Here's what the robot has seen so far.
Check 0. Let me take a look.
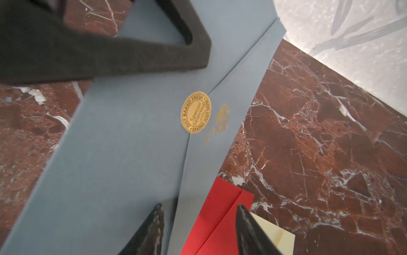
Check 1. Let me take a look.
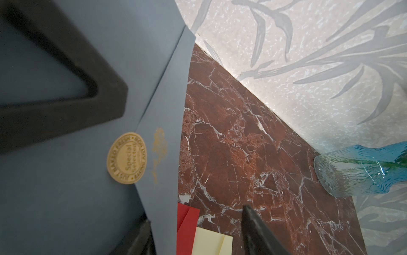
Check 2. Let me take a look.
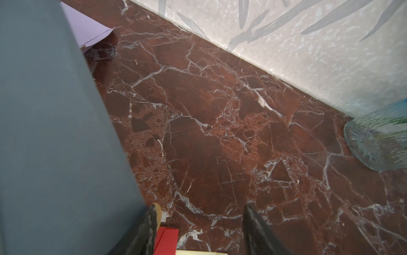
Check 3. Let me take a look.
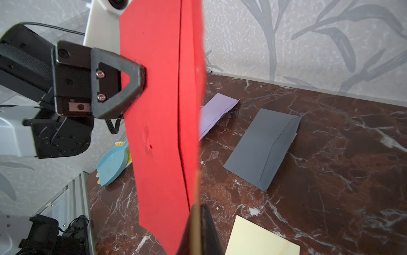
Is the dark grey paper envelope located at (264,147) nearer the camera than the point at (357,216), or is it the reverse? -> The point at (357,216).
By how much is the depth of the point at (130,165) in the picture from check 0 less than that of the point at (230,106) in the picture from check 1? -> 12.3 in.
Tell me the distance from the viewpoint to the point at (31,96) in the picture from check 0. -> 8.8 in.
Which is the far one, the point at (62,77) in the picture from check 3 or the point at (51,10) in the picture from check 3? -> The point at (51,10) in the picture from check 3.
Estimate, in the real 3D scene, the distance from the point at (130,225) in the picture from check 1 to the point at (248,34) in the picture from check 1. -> 18.9 in.
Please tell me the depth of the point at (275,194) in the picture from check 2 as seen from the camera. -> 9.8 in.
